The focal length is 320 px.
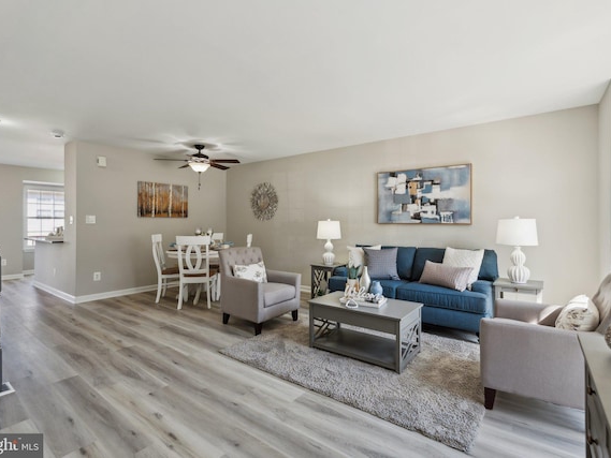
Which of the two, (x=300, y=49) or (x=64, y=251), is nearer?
(x=300, y=49)

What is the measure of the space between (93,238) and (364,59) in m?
4.81

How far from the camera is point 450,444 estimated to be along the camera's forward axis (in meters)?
1.73

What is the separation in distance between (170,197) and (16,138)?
2.25 m

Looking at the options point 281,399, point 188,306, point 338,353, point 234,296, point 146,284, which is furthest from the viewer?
point 146,284

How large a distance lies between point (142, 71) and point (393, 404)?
3174 mm

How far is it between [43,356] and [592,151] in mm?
5724

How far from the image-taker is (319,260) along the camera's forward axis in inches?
218

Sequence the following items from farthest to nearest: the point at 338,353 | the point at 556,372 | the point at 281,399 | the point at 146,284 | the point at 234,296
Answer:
the point at 146,284 > the point at 234,296 > the point at 338,353 > the point at 281,399 > the point at 556,372

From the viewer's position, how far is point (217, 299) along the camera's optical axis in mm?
5067

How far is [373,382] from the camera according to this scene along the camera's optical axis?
7.91 ft

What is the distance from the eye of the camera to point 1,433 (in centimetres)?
187

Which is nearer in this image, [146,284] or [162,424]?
[162,424]

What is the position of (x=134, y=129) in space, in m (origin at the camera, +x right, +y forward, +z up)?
(-2.25, 4.31, 1.32)

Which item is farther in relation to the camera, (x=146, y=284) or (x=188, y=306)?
(x=146, y=284)

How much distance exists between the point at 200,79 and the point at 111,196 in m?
3.38

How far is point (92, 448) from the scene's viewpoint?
5.71ft

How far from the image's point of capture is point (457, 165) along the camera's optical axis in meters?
4.12

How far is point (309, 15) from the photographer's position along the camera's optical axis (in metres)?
1.96

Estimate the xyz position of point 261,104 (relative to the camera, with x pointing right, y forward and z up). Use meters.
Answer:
(-0.46, 3.41, 1.31)

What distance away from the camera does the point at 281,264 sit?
6074 millimetres

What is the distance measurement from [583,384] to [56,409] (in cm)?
319

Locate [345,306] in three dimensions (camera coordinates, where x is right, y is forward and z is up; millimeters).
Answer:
(360, 2895, -696)
